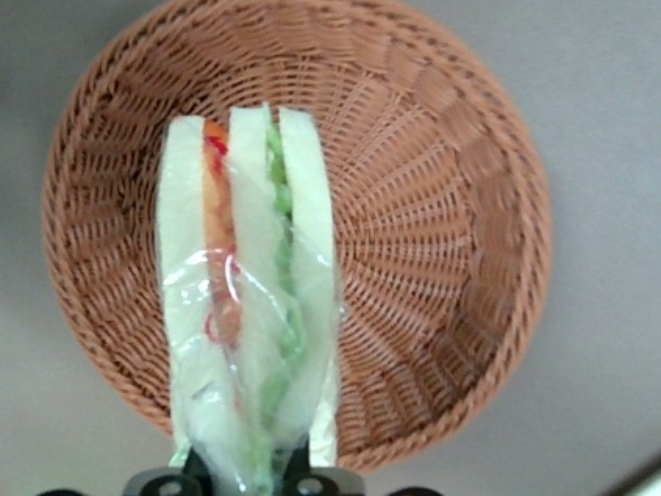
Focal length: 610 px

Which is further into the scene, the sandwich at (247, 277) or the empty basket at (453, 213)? the empty basket
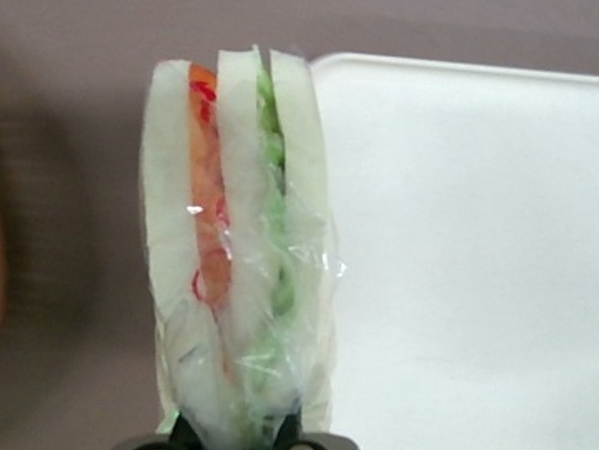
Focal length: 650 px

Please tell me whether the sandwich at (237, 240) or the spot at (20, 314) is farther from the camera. the spot at (20, 314)
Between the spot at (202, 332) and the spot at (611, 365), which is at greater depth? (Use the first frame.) the spot at (611, 365)
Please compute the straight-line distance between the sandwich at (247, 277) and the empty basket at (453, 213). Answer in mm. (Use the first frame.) approx. 237 mm
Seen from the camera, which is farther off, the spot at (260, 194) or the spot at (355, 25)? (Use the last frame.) the spot at (355, 25)
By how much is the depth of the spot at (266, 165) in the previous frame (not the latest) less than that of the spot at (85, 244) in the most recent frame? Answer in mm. 217 mm
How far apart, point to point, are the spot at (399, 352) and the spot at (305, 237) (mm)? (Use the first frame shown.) approx. 257 mm
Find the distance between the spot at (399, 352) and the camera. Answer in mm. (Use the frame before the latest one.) approx. 395 mm
